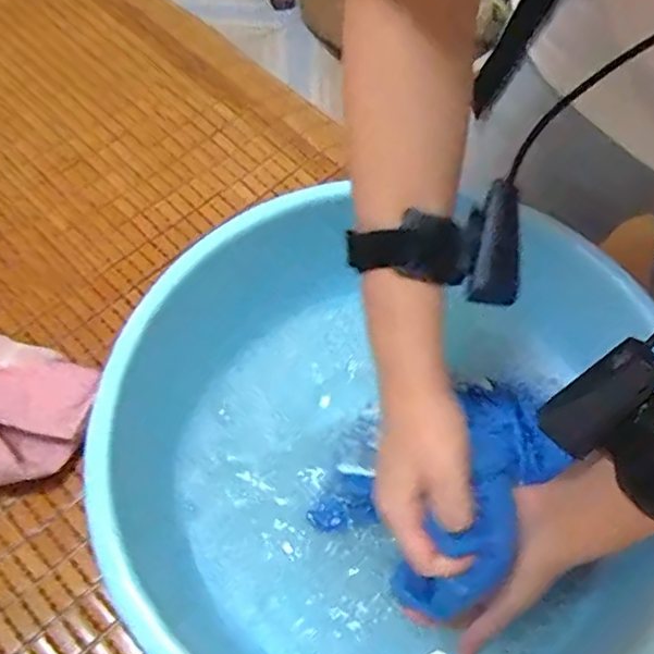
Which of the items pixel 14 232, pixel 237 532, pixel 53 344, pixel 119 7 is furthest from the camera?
pixel 119 7

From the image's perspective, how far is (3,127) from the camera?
0.719m

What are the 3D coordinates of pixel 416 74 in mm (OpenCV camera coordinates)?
(46, -128, 339)

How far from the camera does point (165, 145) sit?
69.3cm

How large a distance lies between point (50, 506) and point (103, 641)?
0.111m

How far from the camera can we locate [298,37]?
1.608m

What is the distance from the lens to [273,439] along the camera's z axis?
506 mm

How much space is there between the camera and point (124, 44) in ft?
2.733

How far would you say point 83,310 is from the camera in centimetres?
59.9

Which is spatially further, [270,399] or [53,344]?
[53,344]

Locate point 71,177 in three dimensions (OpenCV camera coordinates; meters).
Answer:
(-0.250, -0.145, 0.672)

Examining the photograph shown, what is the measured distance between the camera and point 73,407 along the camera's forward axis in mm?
509

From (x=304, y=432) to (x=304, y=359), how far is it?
0.064 m

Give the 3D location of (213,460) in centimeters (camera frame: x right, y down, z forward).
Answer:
(-8.4, 10.1, 48.8)

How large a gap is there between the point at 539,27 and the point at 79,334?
17.45 inches

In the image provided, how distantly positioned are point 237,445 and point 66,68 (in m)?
0.527

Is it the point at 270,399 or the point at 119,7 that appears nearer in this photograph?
the point at 270,399

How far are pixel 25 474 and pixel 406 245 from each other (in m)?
0.340

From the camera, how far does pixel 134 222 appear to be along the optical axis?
2.120 feet

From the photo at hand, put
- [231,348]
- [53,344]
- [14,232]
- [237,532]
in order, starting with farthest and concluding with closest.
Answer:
[14,232] > [53,344] > [231,348] > [237,532]

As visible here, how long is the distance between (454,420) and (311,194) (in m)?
0.207

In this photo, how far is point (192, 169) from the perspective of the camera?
678mm

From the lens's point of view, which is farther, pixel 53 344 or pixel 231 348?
pixel 53 344
